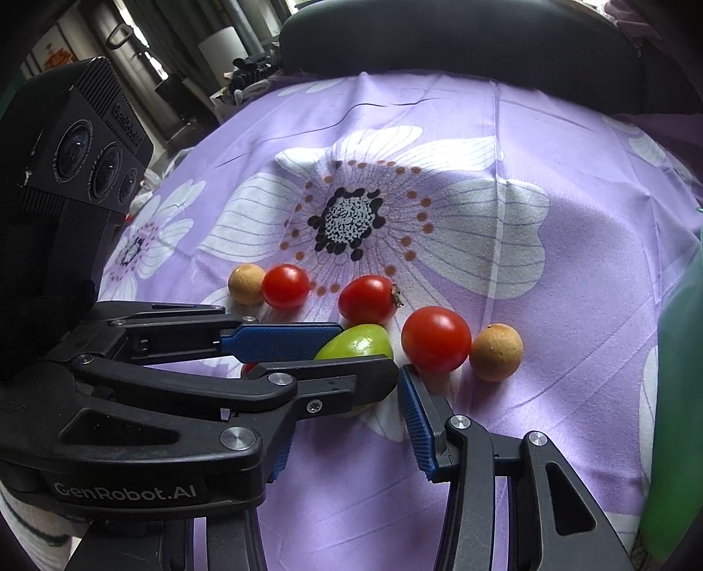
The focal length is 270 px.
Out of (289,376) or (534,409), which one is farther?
(534,409)

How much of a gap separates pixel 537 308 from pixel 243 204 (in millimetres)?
204

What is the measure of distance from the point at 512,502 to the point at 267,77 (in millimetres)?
760

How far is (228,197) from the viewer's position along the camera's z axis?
0.243m

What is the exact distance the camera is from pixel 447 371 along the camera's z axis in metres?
0.105

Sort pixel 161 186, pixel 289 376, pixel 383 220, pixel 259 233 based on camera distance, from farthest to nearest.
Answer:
1. pixel 161 186
2. pixel 259 233
3. pixel 383 220
4. pixel 289 376

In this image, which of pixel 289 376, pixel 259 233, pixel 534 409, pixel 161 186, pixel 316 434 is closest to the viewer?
pixel 289 376

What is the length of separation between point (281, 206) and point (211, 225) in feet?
0.280

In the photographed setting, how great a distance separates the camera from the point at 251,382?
0.209 ft

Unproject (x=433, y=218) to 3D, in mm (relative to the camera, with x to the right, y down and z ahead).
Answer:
(47, -47, 144)

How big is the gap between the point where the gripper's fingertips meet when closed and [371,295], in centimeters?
4.1

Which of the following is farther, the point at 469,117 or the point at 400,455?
the point at 469,117

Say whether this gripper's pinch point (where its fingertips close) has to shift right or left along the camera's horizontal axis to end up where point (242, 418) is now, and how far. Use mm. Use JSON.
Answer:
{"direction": "left", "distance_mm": 25}

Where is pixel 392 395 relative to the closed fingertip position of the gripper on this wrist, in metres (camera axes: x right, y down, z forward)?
(0.019, 0.007, -0.009)

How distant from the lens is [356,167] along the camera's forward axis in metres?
0.167

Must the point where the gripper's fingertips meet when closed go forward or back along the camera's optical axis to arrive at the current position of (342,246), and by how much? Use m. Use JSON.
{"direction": "forward", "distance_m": 0.034}

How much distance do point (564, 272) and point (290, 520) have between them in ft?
0.595

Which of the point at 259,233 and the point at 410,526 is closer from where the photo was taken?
the point at 410,526

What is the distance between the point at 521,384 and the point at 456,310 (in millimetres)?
50

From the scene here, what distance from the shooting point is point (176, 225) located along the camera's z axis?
25.3 centimetres

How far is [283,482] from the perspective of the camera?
0.108 m

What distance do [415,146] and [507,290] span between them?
125 mm

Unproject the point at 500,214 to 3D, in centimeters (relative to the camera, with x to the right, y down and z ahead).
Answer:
(8.1, -4.7, 12.5)

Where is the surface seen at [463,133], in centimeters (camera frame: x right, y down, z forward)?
(9.6, -14.3, 18.3)

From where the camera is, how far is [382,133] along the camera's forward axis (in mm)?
202

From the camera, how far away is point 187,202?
27.5cm

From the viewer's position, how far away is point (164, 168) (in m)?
1.508
